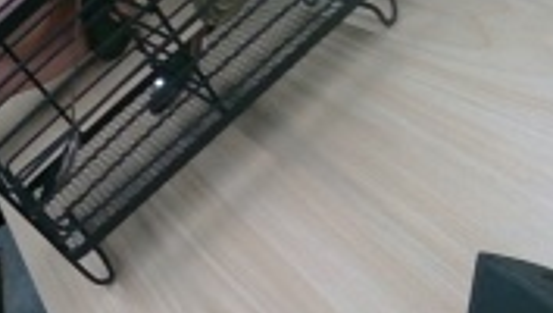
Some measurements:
I'd like the distance from the camera to point x=523, y=289.
Answer: 9.0 centimetres
Depth estimate for point x=423, y=4, please.
Answer: 36.5 centimetres
dist point x=529, y=158 to point x=270, y=29?
Answer: 17.9 centimetres
the camera and point x=39, y=189 more than 71 centimetres apart? Reply YES or NO.
Answer: NO
What's the camera depth reading for point x=270, y=29?
Answer: 40.2 centimetres
Which is the more faraway one, point x=529, y=158 or point x=342, y=126?
Answer: point x=342, y=126
Is point x=407, y=226 at less than 17 centimetres from the camera? Reply YES or NO.
Answer: NO
